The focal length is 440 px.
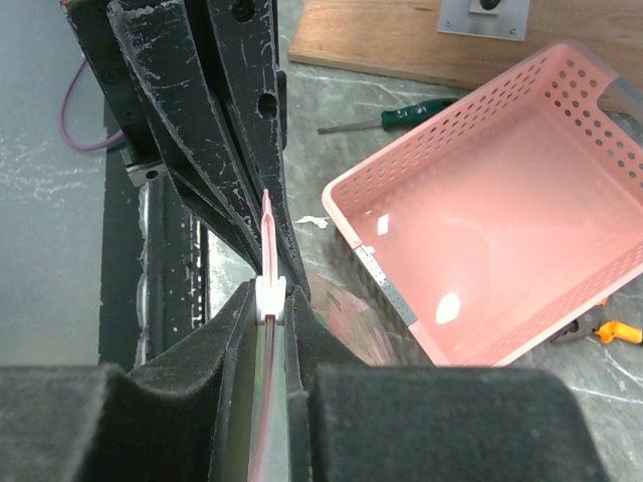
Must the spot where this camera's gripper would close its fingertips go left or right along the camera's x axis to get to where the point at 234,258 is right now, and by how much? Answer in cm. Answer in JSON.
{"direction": "left", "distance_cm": 8.0}

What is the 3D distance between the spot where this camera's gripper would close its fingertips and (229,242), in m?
0.055

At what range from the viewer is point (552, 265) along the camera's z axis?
1.490 feet

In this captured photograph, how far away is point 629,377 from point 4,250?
2.230ft

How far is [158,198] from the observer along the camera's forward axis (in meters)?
0.503

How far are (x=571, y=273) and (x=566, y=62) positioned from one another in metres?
0.210

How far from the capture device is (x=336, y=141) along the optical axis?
51.4 cm

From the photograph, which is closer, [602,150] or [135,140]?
[135,140]

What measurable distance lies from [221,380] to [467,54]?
1.784ft

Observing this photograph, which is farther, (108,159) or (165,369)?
(108,159)

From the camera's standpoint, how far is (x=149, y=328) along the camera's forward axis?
0.457 meters

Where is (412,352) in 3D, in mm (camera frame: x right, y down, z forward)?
(89, 111, 438)

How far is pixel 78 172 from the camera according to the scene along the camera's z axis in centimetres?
51.9

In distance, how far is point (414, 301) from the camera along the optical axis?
452 mm

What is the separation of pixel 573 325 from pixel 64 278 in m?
0.539

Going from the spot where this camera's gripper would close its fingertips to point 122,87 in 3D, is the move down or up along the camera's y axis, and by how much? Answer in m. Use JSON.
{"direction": "up", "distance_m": 0.072}

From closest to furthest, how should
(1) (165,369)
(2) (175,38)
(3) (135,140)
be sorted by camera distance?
(1) (165,369) → (2) (175,38) → (3) (135,140)

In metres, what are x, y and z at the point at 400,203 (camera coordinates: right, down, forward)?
(0.085, -0.041, 0.483)

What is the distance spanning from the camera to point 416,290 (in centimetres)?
45.5

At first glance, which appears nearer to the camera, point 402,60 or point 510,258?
point 510,258

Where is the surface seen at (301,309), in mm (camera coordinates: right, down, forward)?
(-5, 18, 115)

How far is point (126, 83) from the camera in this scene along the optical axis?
5.84 inches

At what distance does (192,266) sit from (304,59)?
0.958 feet

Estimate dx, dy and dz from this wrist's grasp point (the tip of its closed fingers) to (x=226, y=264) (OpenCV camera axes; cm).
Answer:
(-8.9, 0.8, 32.9)

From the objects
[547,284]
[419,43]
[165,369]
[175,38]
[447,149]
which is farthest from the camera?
[419,43]

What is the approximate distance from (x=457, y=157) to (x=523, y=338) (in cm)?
21.2

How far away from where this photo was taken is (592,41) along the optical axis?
0.517 m
